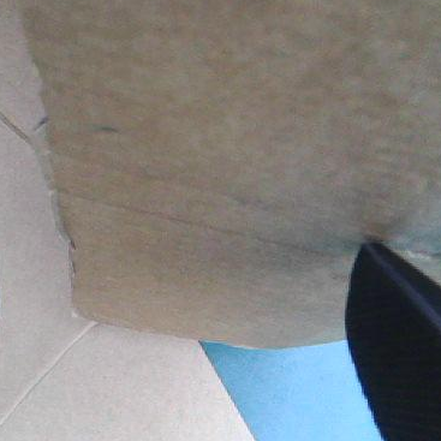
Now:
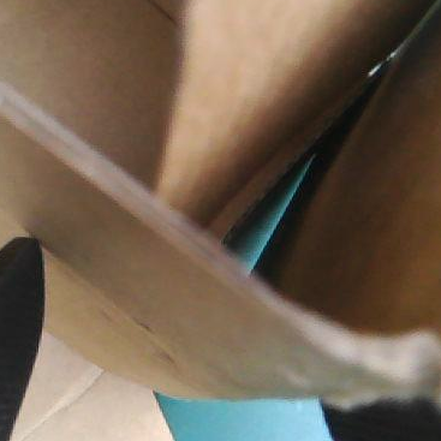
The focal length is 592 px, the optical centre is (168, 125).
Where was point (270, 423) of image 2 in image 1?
[296, 361]
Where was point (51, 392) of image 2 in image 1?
[107, 342]
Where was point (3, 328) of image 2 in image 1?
on the gripper
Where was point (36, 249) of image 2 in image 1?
on the gripper
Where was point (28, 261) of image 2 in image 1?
on the gripper
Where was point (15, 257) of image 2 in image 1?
on the gripper
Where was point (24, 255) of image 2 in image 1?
on the gripper
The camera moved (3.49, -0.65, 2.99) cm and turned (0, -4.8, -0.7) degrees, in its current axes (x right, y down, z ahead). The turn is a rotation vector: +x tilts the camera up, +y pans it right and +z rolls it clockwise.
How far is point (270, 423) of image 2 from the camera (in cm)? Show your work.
Match in image 1: (296, 361)
Lens distortion: small
Corrected for the turn = (296, 361) rotated by (0, 4.8, 0.7) degrees = (346, 368)
Disparity in x = 346 - 270 = 76 px
Pixels from centre = 346 - 168 = 178 px
Depth = (focal length * move right - pixels from centre * move ahead) / disparity = (592 * 3.49 - 178 * 2.99) / 76 = (2066.08 - 532.22) / 76 = 1533.86 / 76 = 20.2 cm
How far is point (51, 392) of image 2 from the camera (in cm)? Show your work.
Match in image 1: (107, 342)
Lens distortion: small
Corrected for the turn = (107, 342) rotated by (0, 4.8, 0.7) degrees = (154, 340)
Disparity in x = 154 - 51 = 103 px
Pixels from centre = 154 - 168 = -14 px
Depth = (focal length * move right - pixels from centre * move ahead) / disparity = (592 * 3.49 - (-14) * 2.99) / 103 = (2066.08 - (-41.86)) / 103 = 2107.94 / 103 = 20.5 cm
